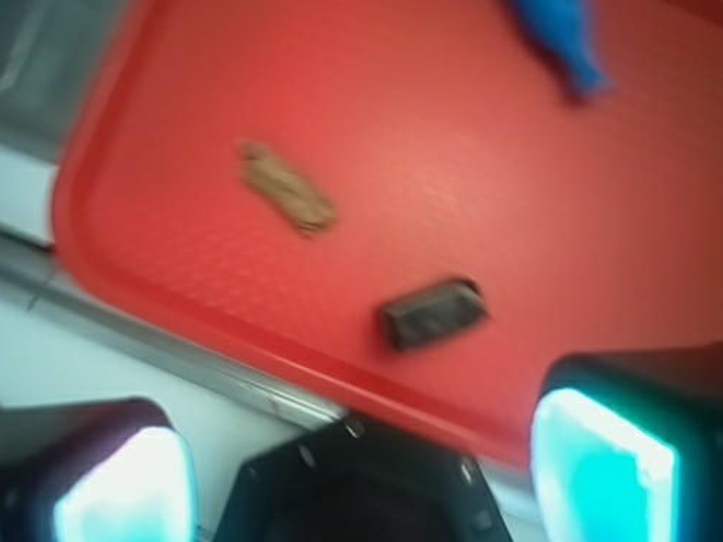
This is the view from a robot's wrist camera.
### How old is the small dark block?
I can't tell the block's age from a photo.

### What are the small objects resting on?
A red tray.

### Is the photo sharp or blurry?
Somewhat blurry.

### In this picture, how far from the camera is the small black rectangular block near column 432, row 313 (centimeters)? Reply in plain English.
The range from the camera to the small black rectangular block near column 432, row 313 is 22.5 centimetres.

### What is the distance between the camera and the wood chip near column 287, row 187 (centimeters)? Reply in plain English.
The distance from the camera to the wood chip near column 287, row 187 is 25.5 centimetres.

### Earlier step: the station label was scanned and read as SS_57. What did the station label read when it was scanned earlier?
The station label read SS_57.

